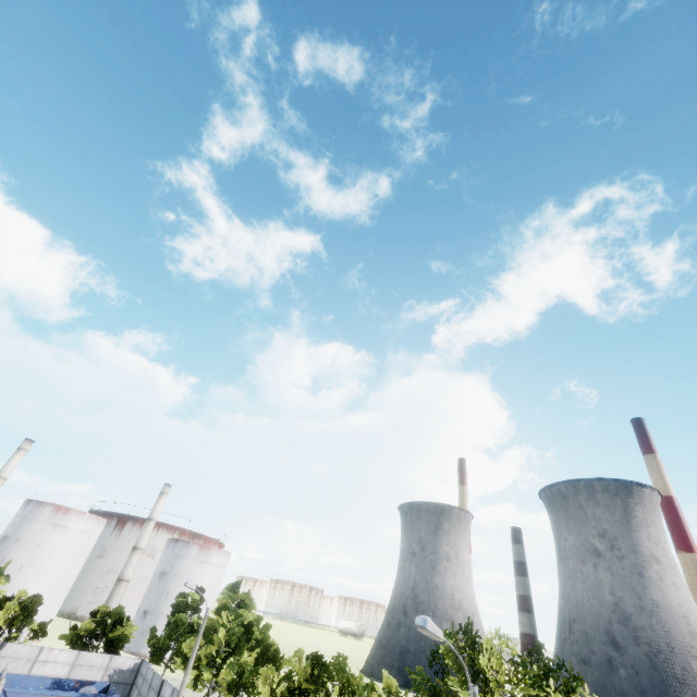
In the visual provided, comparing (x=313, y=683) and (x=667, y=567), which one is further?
(x=667, y=567)

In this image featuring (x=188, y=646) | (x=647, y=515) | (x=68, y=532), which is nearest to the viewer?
(x=188, y=646)

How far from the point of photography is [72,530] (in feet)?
188

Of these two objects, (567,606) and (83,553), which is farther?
(567,606)

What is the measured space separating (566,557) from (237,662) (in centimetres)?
7650

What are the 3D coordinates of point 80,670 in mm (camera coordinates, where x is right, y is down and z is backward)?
(-24698, 29608, -32062)

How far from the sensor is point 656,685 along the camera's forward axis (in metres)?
55.2

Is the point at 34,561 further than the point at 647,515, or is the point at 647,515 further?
the point at 647,515

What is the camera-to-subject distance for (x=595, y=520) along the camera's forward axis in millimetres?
74562

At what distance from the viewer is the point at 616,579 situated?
67.1 meters

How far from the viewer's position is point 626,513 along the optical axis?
2881 inches

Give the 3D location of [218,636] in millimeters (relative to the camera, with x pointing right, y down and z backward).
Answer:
(-10672, 23622, -28578)

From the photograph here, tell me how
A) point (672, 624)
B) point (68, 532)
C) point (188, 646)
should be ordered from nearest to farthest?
point (188, 646) → point (68, 532) → point (672, 624)

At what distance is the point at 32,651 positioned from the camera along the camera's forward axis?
30.8m

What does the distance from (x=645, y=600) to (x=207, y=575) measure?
80955 mm

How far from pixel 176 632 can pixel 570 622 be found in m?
73.3

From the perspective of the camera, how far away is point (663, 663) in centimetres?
5684

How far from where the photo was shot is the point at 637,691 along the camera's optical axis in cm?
5544

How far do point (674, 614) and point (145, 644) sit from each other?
91.7 metres

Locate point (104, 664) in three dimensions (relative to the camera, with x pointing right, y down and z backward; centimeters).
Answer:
(-2324, 3007, -3312)

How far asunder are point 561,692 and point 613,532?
78.3 meters

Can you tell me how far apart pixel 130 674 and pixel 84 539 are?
34.1 meters

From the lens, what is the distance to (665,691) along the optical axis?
178 ft
